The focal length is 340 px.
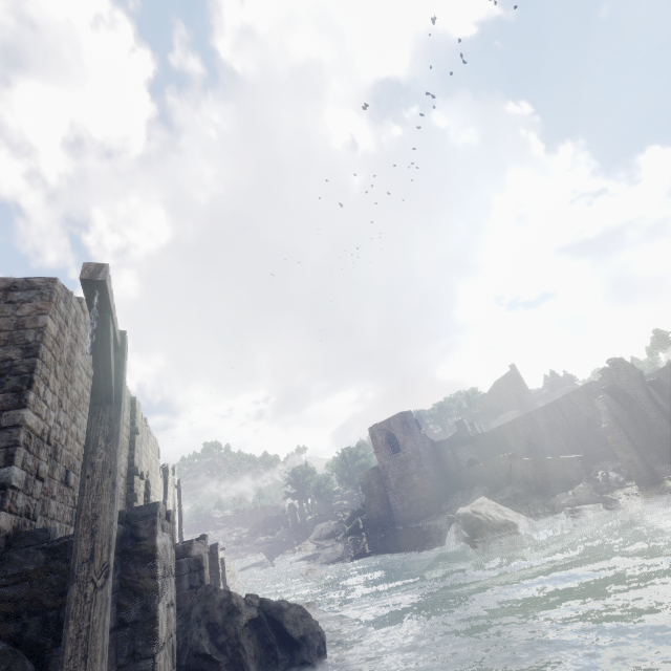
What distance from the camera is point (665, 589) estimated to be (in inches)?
468

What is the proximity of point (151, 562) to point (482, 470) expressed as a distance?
35.0 meters

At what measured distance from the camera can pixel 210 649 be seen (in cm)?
829

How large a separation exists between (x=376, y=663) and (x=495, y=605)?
8024 millimetres

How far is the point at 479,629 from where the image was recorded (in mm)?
12156

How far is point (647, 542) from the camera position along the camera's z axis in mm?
15492

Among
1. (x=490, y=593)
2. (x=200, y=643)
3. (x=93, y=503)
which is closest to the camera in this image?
(x=93, y=503)

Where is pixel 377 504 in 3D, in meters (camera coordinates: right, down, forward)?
(5.33, 21.26, 42.12)

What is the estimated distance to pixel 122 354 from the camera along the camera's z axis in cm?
384

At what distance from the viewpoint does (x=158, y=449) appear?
22234mm

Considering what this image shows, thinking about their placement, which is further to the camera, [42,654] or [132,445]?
[132,445]

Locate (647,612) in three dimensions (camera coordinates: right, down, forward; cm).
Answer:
(989, 879, 1063)

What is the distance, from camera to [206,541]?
14.4 meters

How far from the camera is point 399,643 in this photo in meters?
11.8

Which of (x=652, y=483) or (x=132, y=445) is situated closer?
(x=132, y=445)

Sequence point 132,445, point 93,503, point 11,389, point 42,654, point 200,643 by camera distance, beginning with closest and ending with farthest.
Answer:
point 93,503, point 42,654, point 11,389, point 200,643, point 132,445

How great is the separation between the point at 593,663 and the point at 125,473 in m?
16.5

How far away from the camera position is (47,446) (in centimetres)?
712

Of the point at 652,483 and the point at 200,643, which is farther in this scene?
the point at 652,483

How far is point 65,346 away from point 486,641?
15.4 meters

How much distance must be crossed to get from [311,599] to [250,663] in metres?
17.1

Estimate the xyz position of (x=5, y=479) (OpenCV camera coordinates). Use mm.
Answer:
(-5601, 2449, 5699)

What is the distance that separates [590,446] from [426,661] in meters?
32.6
